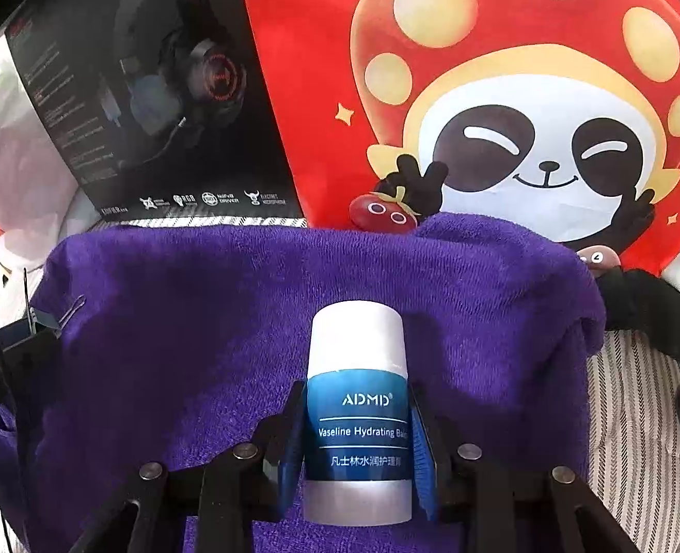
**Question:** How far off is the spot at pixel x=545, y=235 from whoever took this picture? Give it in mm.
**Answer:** 125 mm or so.

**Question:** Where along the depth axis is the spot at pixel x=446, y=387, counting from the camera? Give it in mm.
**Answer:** Somewhere near 120 mm.

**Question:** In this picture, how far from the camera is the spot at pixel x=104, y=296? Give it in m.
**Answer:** The depth is 0.176 m.

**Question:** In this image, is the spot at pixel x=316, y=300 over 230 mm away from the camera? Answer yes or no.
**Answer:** no

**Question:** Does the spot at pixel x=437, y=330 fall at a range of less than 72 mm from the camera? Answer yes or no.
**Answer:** no

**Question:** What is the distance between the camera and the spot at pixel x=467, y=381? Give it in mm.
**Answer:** Its depth is about 119 mm.

